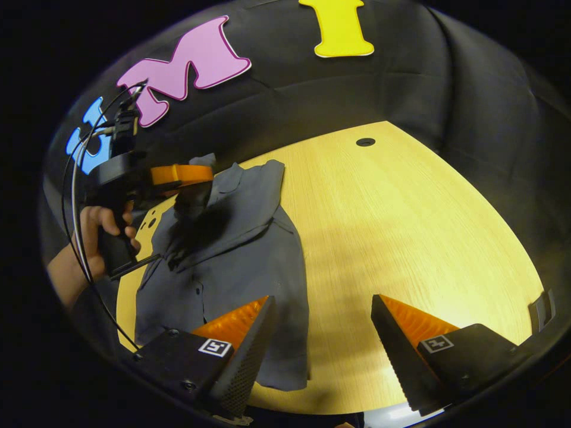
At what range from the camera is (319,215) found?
0.33m

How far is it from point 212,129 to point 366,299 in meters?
0.60

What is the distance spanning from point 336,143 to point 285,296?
473 mm

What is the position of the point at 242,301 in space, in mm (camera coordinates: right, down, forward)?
(-72, 150, 261)

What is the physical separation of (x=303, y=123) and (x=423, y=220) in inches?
18.62

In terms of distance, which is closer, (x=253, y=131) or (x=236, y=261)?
(x=236, y=261)

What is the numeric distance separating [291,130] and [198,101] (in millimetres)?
310

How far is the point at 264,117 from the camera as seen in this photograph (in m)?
0.49

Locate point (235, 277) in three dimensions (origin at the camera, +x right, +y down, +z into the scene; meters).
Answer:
(-0.089, 0.121, 0.301)

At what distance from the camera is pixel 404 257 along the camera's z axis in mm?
211

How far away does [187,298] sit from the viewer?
0.30 meters

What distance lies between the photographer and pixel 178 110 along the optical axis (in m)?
0.40

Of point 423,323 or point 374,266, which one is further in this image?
point 374,266

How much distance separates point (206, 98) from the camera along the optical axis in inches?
15.46

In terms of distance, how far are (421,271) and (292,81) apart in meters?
0.55

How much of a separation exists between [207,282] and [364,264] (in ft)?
0.89

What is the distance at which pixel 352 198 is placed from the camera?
0.33 m

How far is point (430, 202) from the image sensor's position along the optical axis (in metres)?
0.25

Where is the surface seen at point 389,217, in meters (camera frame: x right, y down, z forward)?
(0.162, 0.005, 0.267)

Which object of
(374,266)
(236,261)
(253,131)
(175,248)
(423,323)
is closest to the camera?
(423,323)

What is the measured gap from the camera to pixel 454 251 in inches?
6.90

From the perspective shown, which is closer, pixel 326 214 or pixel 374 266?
pixel 374 266

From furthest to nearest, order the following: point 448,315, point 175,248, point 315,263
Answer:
point 175,248
point 315,263
point 448,315
